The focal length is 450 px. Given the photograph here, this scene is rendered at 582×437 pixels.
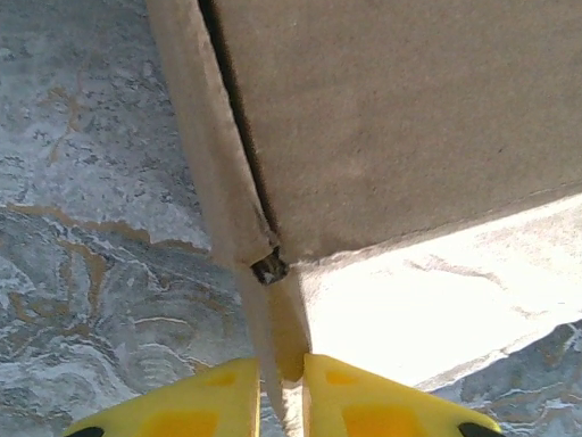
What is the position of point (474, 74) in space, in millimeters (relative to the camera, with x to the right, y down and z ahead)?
(44, -34, 107)

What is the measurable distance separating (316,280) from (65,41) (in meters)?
0.091

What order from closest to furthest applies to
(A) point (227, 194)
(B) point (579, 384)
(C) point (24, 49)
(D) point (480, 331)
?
(A) point (227, 194) < (C) point (24, 49) < (D) point (480, 331) < (B) point (579, 384)

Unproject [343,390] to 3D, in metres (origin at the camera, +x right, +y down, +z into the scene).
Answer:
(0.009, 0.029, 0.075)

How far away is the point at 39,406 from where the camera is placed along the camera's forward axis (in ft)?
0.375

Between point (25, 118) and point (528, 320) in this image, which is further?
point (528, 320)

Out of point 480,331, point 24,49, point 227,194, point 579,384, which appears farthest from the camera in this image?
point 579,384

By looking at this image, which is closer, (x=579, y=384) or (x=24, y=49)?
(x=24, y=49)

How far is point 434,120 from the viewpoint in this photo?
0.103 meters

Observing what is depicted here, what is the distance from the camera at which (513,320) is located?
0.143 m

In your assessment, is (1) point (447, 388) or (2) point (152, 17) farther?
(1) point (447, 388)

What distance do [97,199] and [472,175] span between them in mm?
95

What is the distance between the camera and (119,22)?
11.9cm

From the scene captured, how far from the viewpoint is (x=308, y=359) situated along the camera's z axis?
8.7cm

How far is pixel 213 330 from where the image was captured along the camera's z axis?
0.414 feet

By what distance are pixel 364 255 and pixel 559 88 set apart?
2.63 inches

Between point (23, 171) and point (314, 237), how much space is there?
0.259 feet

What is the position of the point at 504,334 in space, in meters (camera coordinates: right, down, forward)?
(0.067, 0.037, 0.144)

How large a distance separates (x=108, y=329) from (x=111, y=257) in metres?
0.019

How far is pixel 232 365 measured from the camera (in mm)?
84

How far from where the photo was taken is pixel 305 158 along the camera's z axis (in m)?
0.095

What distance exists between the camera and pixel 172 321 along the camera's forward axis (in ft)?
0.404
